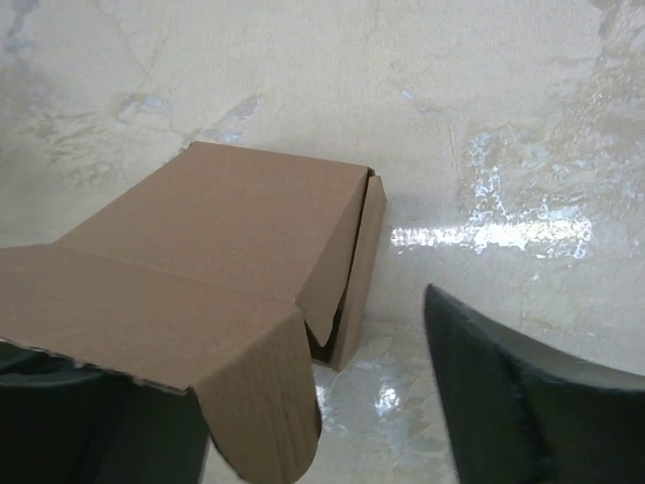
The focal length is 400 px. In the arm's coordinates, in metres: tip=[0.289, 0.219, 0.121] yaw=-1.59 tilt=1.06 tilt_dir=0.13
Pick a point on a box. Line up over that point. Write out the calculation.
Box: at (233, 231)
Spot straight below the gripper: (328, 296)
Offset right in the image ≈ -0.037 m
Offset up in the image ≈ 0.025 m
Image right, in the arm's axes = (cos(yaw), sin(yaw)) = (cos(-1.59), sin(-1.59)) = (-0.019, -1.000)
Image up, in the arm's axes = (-sin(yaw), cos(yaw)) = (1.000, -0.019)
Move = offset right × image right + offset up × image up = -0.037 × (-0.019, -1.000) + 0.025 × (1.000, -0.019) = (0.026, 0.037) m
New position = tip + move = (0.289, 0.219) + (0.026, 0.037) = (0.315, 0.256) m
Distance to move = √(0.026² + 0.037²) = 0.045 m
Lined up before the move (within 0.02 m)? 0.045 ≥ 0.02, so no
